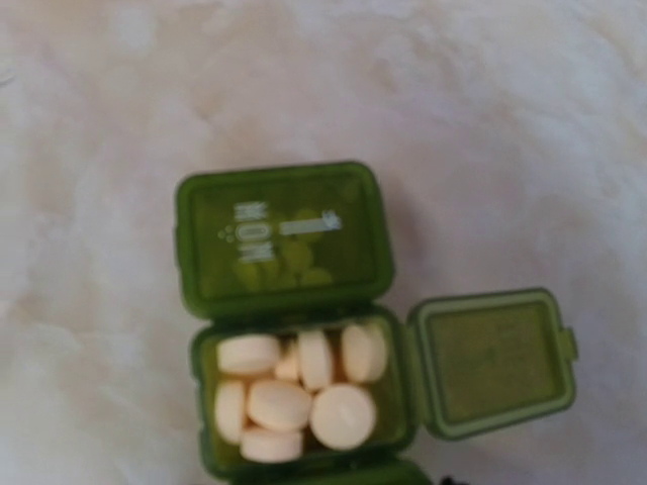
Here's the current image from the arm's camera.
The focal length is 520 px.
How long would a straight line from the point at <454, 290> to the point at <318, 362> be in m? roughly 0.056 m
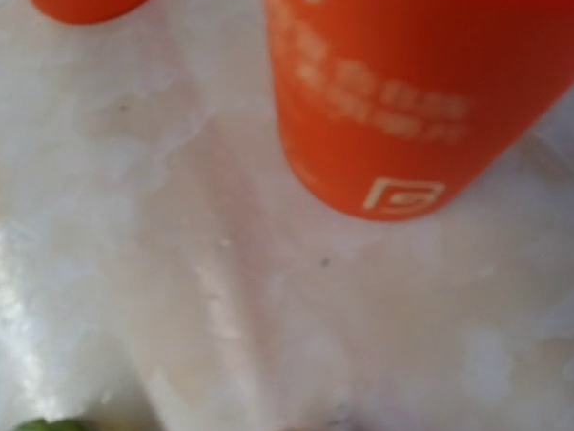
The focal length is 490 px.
How long would a straight line from the point at <237, 215> to the point at <98, 329> be in m? roughly 0.044 m
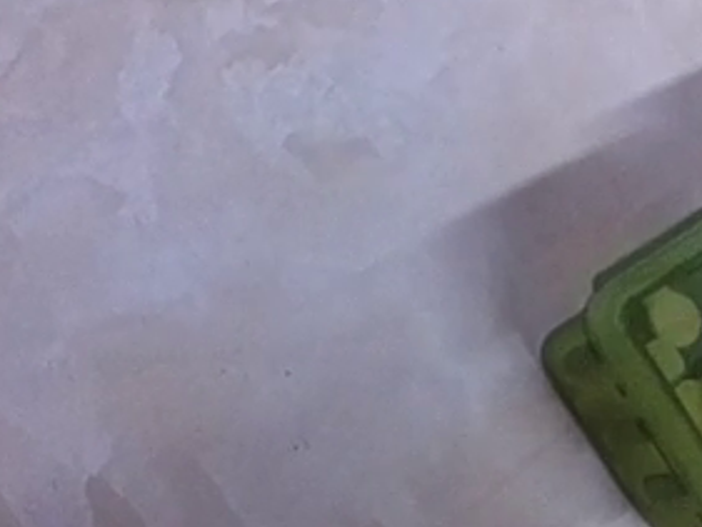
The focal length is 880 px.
How long would a straight line from the point at <328, 233> to the point at <278, 76> be in m? roughly 0.024 m
